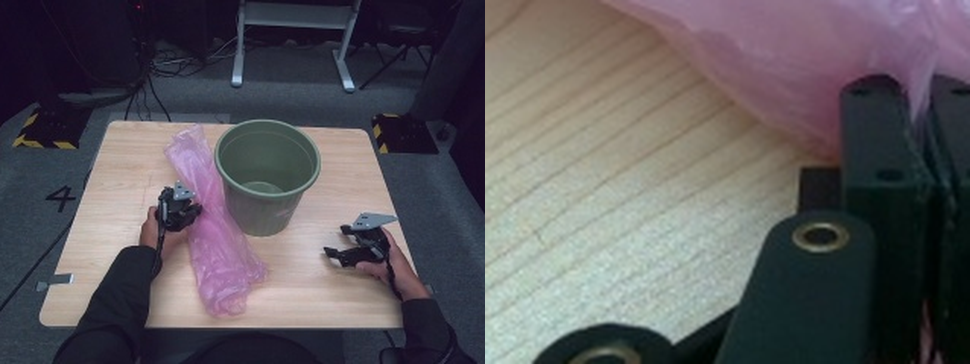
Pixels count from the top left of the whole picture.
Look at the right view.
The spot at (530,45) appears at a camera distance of 13.9 centimetres.
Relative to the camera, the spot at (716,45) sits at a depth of 10.3 centimetres.
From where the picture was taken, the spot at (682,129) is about 12.4 centimetres away.
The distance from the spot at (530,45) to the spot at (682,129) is 3.8 centimetres.
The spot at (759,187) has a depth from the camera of 11.4 centimetres.
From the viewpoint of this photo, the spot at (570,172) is 12.4 centimetres away.
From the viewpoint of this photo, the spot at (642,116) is 12.7 centimetres away.
